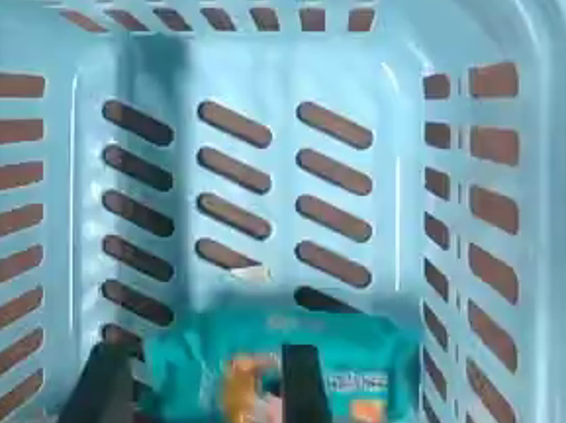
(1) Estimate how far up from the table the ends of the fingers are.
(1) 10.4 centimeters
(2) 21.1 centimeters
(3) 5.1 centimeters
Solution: 2
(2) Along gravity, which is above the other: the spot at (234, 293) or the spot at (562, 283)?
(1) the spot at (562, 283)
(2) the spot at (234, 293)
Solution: 1
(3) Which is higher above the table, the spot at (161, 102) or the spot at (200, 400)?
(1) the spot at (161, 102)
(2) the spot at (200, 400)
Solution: 2
